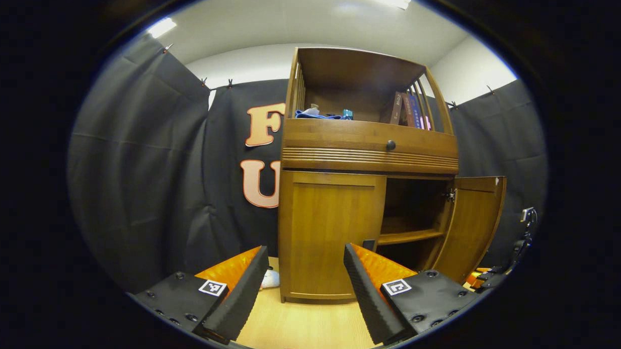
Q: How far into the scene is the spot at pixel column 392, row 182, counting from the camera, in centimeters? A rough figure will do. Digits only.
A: 73
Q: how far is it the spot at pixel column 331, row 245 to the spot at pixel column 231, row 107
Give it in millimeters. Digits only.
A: 1146
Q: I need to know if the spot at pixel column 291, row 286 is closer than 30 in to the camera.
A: yes
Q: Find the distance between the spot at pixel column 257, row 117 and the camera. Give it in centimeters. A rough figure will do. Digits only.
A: 94
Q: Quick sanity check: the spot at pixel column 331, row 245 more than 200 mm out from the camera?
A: yes
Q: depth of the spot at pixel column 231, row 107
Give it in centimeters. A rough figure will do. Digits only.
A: 97
